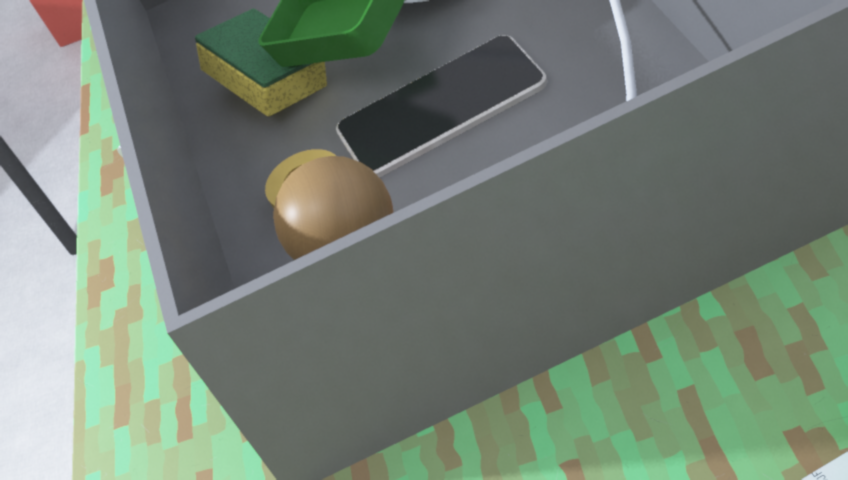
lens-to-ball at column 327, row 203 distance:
69.0 cm
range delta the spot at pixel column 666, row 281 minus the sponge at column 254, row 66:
-23.2 cm
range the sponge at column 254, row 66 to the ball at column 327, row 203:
30.6 cm
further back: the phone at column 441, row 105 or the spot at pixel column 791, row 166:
The phone at column 441, row 105
